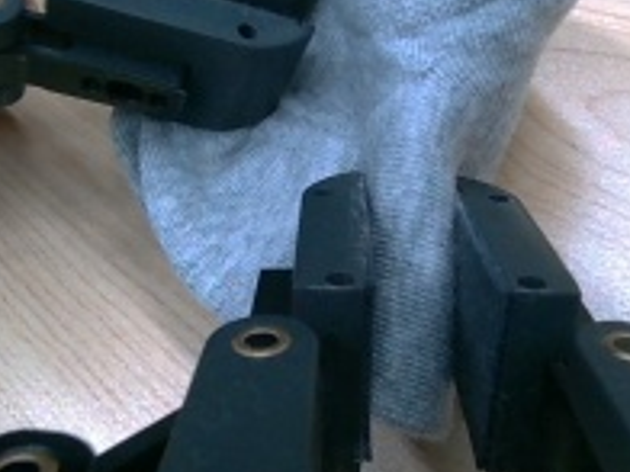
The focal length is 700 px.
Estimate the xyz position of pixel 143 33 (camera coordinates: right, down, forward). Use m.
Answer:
(-0.026, -0.031, 0.105)

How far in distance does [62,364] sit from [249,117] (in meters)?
0.058

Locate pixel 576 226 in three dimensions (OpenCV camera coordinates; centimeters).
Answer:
(4.4, -0.2, 11.5)

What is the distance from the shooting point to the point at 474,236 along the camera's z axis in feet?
0.258

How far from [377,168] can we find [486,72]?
0.020 metres

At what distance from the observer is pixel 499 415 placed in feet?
0.234

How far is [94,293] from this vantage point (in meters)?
0.134

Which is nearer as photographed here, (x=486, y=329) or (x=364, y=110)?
(x=486, y=329)

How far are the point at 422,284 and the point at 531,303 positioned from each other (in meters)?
0.019

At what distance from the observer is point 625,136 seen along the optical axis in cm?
12.0

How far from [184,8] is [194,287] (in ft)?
0.134

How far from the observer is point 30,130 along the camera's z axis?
0.162 metres

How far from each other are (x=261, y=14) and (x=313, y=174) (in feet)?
0.080

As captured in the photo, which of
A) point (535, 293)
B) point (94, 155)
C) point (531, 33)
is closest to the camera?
point (535, 293)

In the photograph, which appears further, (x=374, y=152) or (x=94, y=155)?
(x=94, y=155)

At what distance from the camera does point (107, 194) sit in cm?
14.6

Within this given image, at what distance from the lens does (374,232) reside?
8.9 cm

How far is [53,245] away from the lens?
0.143 metres

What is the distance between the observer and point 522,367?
0.227 ft

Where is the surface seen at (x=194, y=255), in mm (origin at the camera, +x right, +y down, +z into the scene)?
(-17, 3, 103)

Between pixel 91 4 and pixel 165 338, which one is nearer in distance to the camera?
pixel 91 4

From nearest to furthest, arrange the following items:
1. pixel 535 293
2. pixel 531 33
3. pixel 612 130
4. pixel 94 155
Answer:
pixel 535 293 → pixel 531 33 → pixel 612 130 → pixel 94 155
